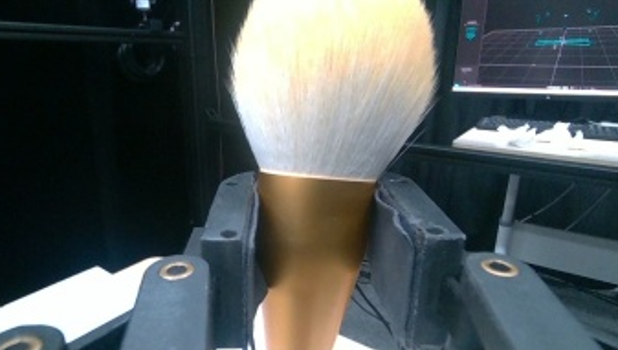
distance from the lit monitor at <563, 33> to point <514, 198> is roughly 0.55 m
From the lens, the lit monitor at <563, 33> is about 1.31 m away.
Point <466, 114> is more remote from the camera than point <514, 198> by 0.29 m.
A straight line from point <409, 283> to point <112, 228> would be 1.40 m long.
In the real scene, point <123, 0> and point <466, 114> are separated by 1.37 m, point to point.
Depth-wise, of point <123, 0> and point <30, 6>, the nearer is point <30, 6>.
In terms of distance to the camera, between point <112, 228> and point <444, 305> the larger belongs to point <112, 228>.
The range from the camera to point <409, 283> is 0.08 m.
